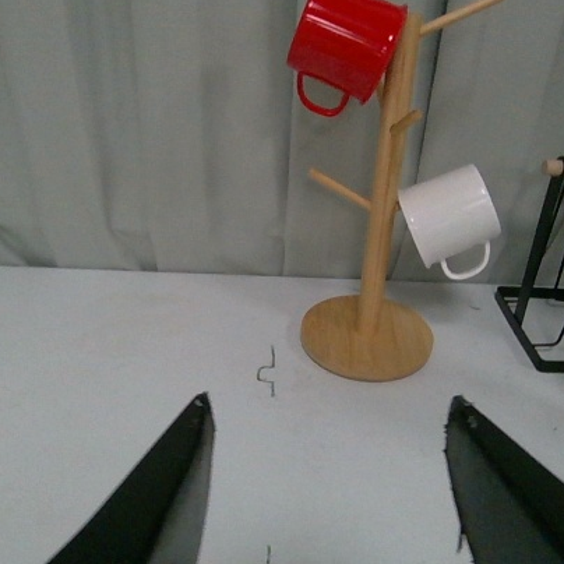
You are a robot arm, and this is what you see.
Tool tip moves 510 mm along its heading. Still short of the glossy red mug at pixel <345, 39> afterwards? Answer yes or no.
No.
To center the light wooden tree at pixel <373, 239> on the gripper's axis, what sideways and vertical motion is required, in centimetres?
8.1 cm to the right, 13.6 cm down.
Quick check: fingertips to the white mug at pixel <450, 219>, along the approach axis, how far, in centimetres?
32.6 cm.
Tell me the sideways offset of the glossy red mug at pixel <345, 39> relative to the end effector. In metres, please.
0.043 m to the right.
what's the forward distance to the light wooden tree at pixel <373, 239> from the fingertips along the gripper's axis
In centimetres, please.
34.9 cm.
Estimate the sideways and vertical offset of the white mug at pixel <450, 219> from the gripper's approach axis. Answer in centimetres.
13.5 cm to the right, 10.8 cm down.
